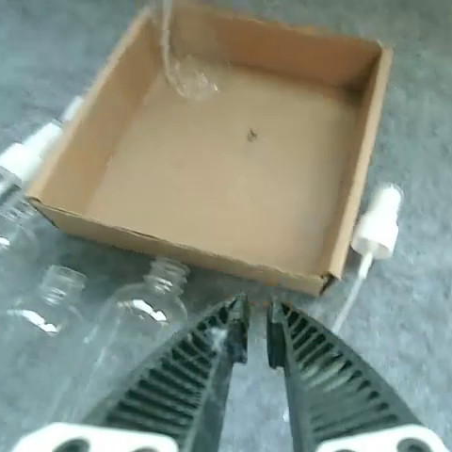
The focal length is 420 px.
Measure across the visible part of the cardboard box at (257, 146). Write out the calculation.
Actual span ≈ 15.1 cm
Opposite edges: (83, 104), (366, 173)
Apparent span = sqrt((366 - 83)^2 + (173 - 104)^2) = 291 px
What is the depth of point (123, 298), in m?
0.223
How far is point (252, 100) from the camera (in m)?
0.281
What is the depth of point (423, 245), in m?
0.244
